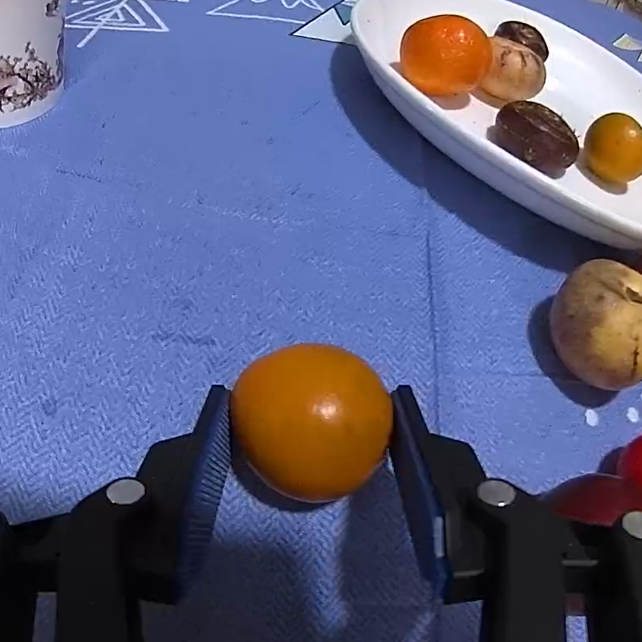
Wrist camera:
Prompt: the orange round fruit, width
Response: Approximately 36 mm

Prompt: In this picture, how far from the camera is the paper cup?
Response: Approximately 150 mm

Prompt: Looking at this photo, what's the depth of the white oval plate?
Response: Approximately 166 mm

